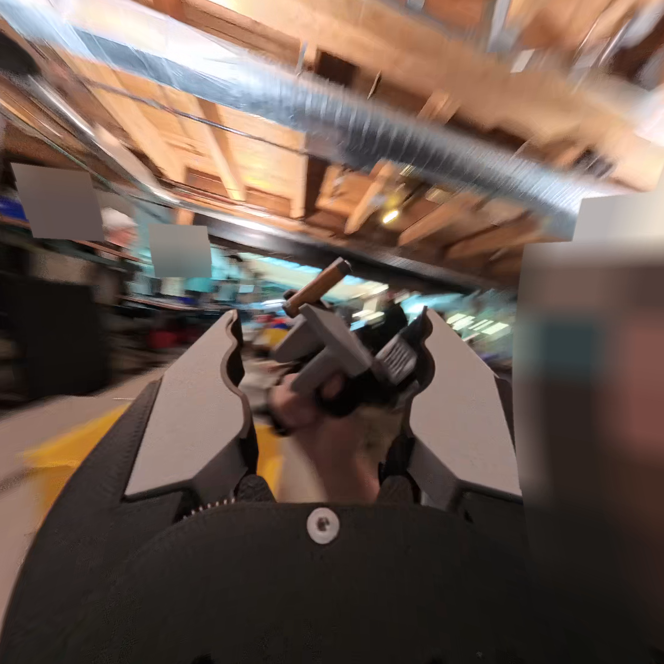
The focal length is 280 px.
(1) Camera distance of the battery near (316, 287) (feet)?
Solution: 0.5
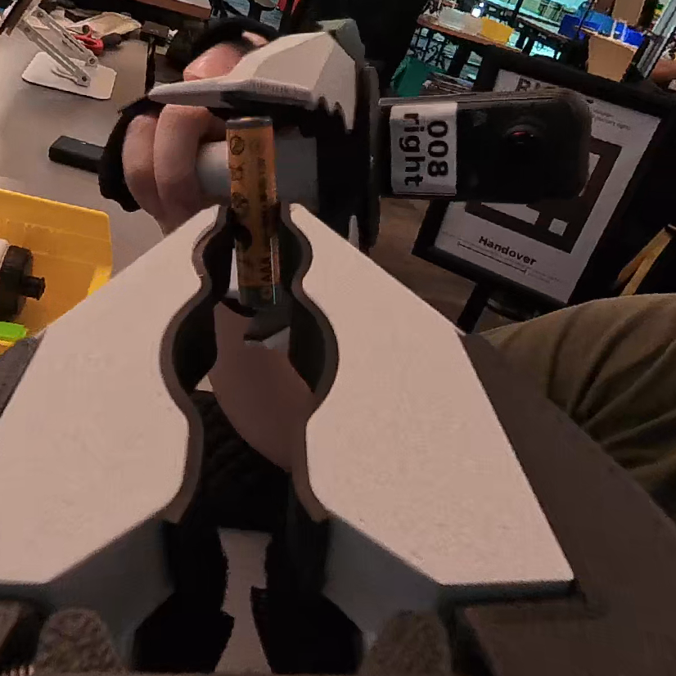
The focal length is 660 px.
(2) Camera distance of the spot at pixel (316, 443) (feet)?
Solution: 0.3
